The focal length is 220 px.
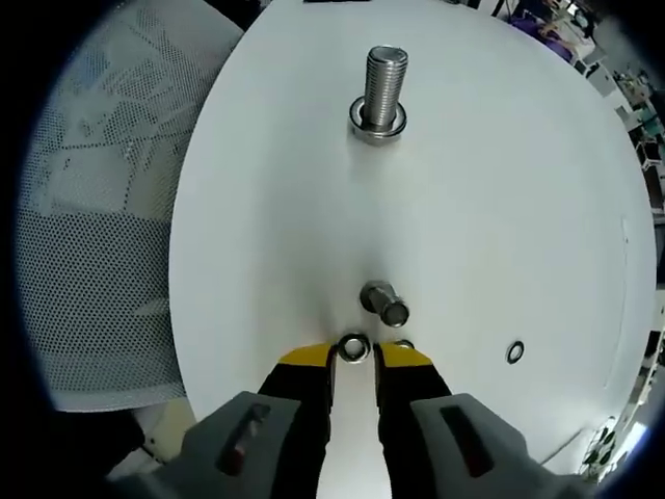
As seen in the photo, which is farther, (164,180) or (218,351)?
(164,180)

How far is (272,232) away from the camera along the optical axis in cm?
13.2

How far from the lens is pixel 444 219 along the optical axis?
130mm

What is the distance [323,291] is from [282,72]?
19.6cm

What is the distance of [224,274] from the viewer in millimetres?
131

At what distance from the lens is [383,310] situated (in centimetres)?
6.7

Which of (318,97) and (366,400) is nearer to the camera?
(366,400)

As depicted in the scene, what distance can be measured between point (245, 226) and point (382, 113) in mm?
111

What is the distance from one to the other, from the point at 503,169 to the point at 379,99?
113 mm

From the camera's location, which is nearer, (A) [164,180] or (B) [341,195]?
(B) [341,195]

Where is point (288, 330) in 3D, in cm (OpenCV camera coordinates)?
(-3.6, 5.0, 12.6)

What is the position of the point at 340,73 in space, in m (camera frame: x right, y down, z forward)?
(-0.005, -0.152, 0.145)

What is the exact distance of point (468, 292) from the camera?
0.411 feet

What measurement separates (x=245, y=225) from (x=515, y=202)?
199 mm

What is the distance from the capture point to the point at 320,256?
0.427ft

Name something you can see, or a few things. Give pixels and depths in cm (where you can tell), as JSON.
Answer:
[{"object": "mesh chair", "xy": [94, 208]}, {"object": "tall threaded stud", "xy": [382, 83], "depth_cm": 8.6}, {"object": "short bolt", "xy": [384, 304]}, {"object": "small steel washer", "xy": [354, 347], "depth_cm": 12.4}, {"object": "white table", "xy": [270, 208], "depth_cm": 13.4}]

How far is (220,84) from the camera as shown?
151 mm

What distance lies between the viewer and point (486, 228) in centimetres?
12.9
